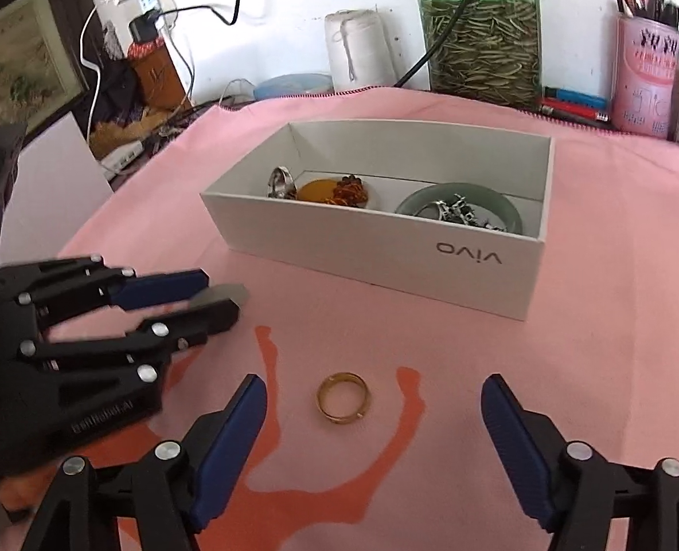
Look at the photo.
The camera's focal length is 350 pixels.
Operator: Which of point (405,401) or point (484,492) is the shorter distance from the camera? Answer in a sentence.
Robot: Out of point (405,401) and point (484,492), closest to the camera is point (484,492).
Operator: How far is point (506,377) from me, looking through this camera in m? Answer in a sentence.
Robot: The distance from the camera to point (506,377) comes out to 0.123m.
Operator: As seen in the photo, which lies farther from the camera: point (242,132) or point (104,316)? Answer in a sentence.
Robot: Of point (242,132) and point (104,316), the one sitting further away is point (242,132).
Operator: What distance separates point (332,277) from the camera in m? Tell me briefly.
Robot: In this image, the depth of point (332,277) is roughly 0.186m.
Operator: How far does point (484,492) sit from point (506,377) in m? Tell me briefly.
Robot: Point (484,492) lies at a distance from point (506,377) of about 0.047m.
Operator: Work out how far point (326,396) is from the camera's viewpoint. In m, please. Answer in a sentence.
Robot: The distance from the camera to point (326,396) comes out to 0.140m.
